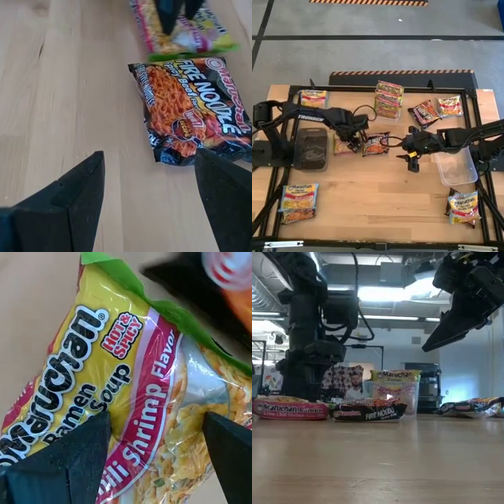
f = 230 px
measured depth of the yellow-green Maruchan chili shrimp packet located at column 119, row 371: 10 cm
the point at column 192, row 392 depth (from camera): 10 cm
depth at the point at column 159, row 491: 11 cm
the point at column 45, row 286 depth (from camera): 11 cm
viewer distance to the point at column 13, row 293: 11 cm
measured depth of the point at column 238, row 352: 12 cm
